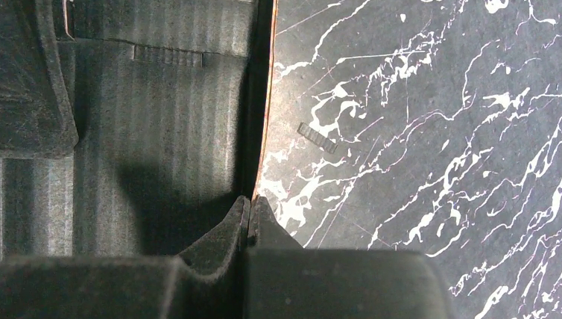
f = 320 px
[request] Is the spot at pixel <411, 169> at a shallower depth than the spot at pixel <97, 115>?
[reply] No.
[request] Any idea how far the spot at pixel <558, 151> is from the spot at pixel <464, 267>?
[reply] 163 millimetres.
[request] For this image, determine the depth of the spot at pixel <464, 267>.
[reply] 285 millimetres.
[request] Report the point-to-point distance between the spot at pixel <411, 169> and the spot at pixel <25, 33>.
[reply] 236 millimetres.
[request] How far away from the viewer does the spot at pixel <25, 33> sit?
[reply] 82 millimetres.
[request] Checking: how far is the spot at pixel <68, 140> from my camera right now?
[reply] 123 millimetres.
